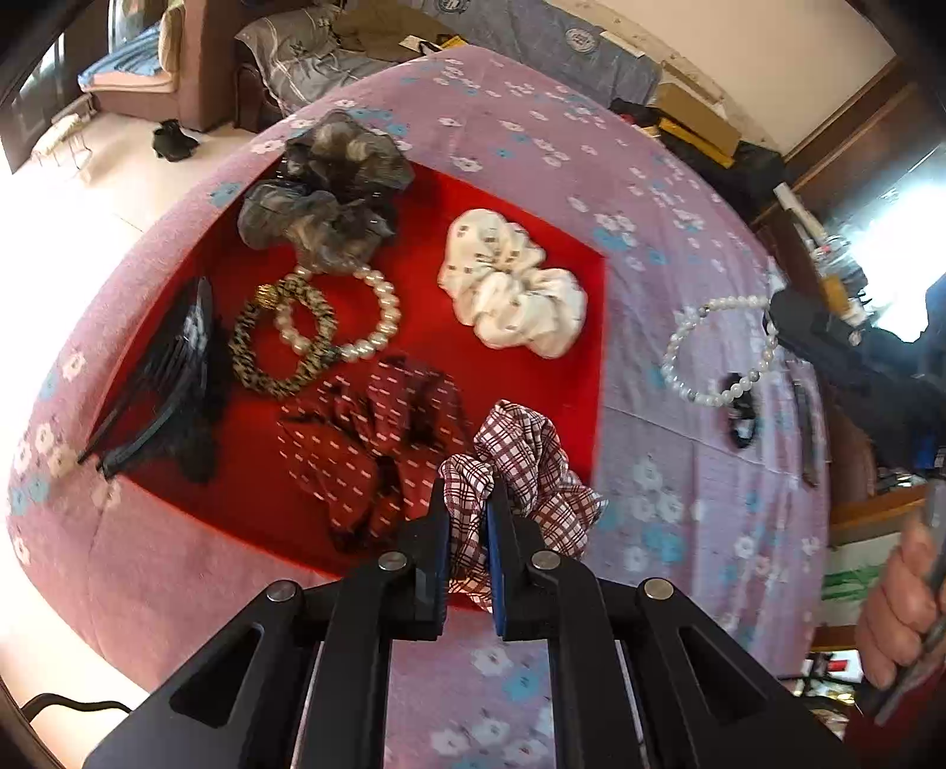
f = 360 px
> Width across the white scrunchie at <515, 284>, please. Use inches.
4 inches.
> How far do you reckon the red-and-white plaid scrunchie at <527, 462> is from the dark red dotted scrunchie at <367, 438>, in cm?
7 centimetres.
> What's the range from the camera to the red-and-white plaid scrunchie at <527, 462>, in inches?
4 inches.
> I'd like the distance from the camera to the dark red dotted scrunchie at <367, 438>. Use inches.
6 inches.
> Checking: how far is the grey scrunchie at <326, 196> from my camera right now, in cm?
16 centimetres.
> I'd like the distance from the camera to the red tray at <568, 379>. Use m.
0.22 metres.
